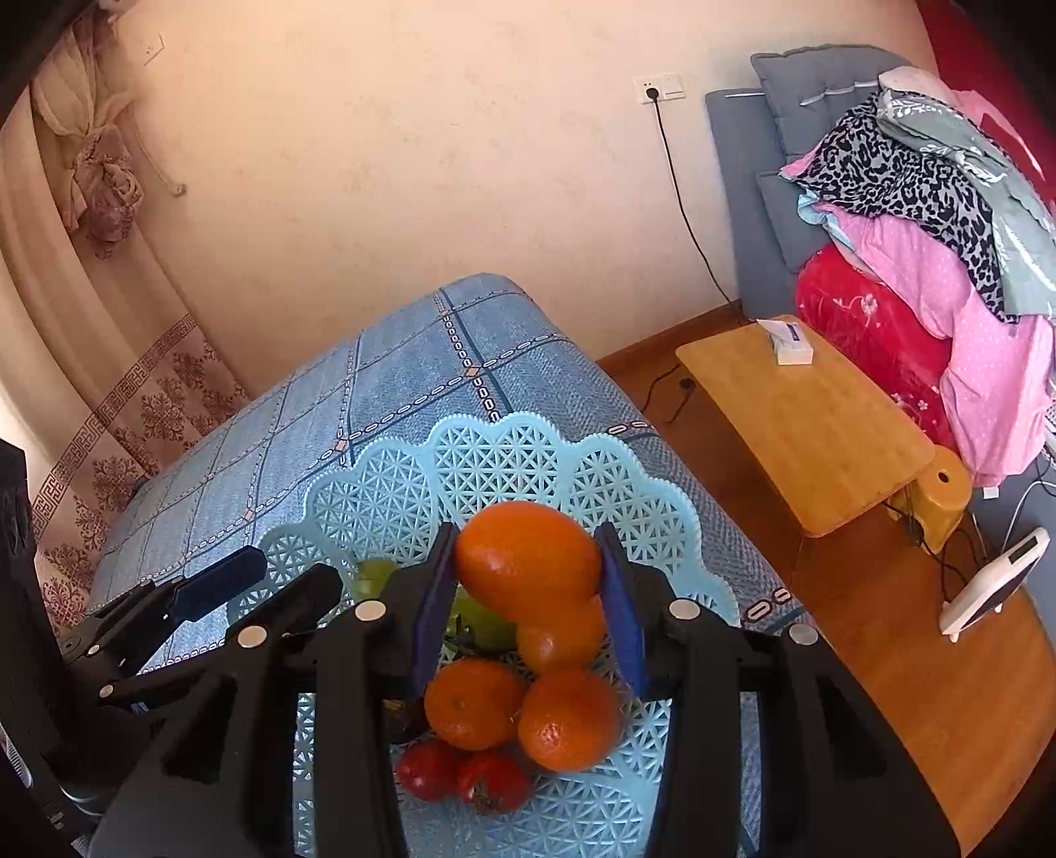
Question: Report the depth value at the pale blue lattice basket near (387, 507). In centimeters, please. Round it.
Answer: 21 centimeters, roughly.

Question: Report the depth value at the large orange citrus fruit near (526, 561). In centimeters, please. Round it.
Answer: 10 centimeters, roughly.

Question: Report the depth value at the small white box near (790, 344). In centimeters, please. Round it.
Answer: 76 centimeters, roughly.

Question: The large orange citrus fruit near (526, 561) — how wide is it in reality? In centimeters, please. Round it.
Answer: 4 centimeters or so.

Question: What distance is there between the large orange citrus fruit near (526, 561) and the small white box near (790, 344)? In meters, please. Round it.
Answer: About 0.93 meters, straight-line.

